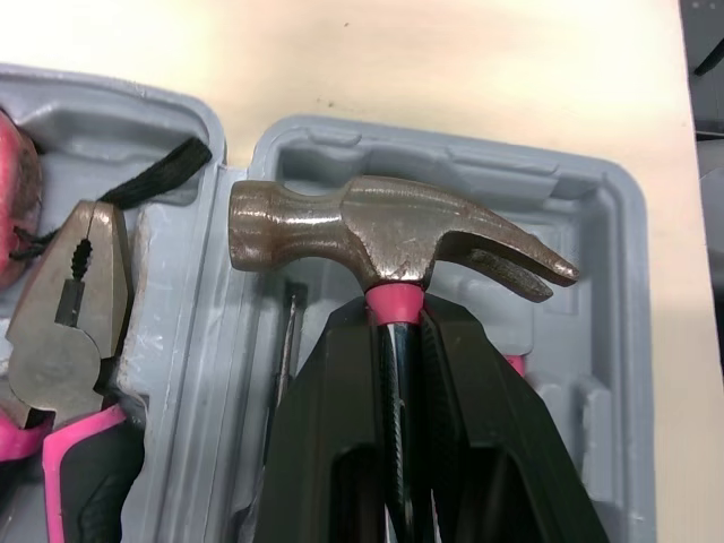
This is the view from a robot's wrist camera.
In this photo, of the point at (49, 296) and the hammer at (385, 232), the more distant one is the point at (49, 296).
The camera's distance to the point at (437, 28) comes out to 15 centimetres.
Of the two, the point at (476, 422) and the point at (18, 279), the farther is the point at (18, 279).
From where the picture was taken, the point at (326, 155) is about 13 centimetres away.
